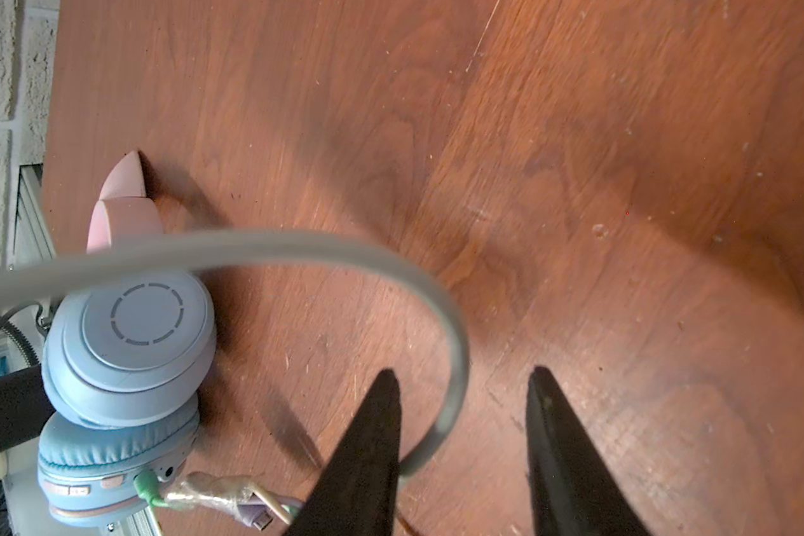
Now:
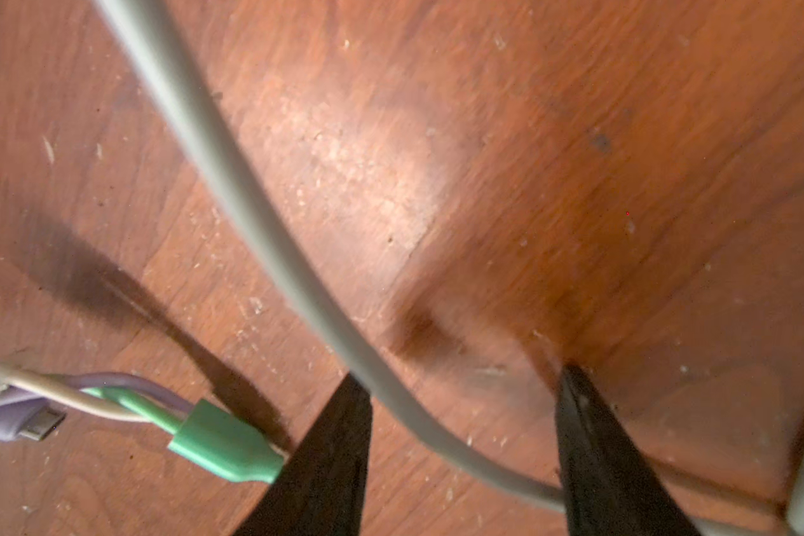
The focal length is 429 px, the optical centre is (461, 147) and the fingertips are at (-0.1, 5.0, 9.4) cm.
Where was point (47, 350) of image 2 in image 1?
[266, 472]
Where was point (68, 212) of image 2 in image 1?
[289, 396]
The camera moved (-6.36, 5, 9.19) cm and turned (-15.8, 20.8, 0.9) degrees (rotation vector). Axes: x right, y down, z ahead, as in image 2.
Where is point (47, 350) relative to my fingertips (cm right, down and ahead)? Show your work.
Match in image 1: (266, 472)
Lens distortion: small, but non-square pixels can throw off triangulation
Depth: about 14.4 cm
Right of the camera: about -13.9 cm
Down from the camera: about 6.4 cm
Offset = (right, down, depth) - fingertips = (-13.9, 6.4, 14.4) - (-0.1, 5.0, 9.4) = (-13.8, 1.4, 5.0) cm
Is that point where the fingertips would close? no
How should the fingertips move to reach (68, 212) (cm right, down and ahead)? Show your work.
Match in image 1: (289, 396)
Lens distortion: small, but non-square pixels can throw off triangulation
Depth: about 12.2 cm
Right of the camera: about -11.2 cm
Down from the camera: about 1.7 cm
Offset = (right, down, depth) - fingertips = (-11.2, 1.7, 12.2) - (-0.1, 5.0, 9.4) = (-11.1, -3.3, 2.8) cm
Is that point where the fingertips would close? no
